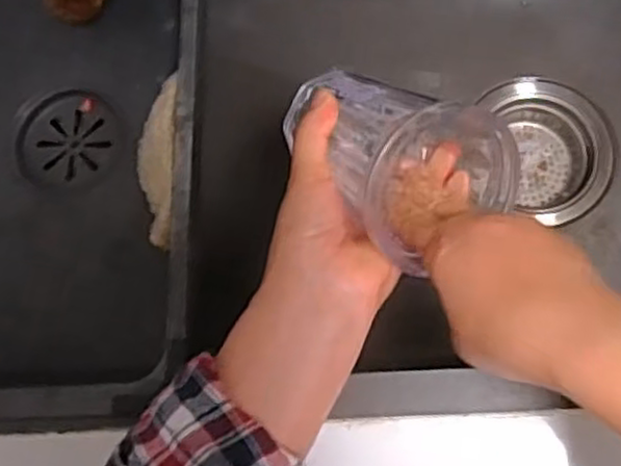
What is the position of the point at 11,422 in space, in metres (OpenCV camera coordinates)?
(-0.162, 0.102, 0.437)

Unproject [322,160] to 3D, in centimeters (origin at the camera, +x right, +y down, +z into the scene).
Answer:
(0.7, -3.7, 37.4)

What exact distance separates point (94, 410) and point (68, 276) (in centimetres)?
14.4

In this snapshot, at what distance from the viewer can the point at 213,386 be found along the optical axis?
33.0cm

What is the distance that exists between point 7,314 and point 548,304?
399 millimetres

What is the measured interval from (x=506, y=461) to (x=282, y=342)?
0.154m

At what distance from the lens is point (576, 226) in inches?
24.85

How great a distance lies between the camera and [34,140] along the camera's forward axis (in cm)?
57.2

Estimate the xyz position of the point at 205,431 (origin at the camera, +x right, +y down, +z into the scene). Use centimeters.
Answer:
(-4.1, 8.0, 31.8)

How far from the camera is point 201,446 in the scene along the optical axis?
12.47 inches

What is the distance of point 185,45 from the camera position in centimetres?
46.9

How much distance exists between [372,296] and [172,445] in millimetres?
111

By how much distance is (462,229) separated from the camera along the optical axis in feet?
1.117

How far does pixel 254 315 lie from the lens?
350mm

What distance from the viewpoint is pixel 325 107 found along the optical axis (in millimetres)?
380

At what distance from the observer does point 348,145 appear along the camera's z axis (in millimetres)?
383
